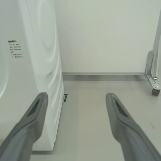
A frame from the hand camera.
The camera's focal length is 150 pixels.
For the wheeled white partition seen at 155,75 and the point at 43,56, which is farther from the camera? The wheeled white partition seen at 155,75.
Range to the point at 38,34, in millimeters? ~433 millimeters.
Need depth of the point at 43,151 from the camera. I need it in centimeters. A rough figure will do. ~59 centimeters.
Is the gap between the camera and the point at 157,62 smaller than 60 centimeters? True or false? False.
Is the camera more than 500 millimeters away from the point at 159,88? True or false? True.
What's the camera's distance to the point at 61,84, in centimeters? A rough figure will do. ~80 centimeters.
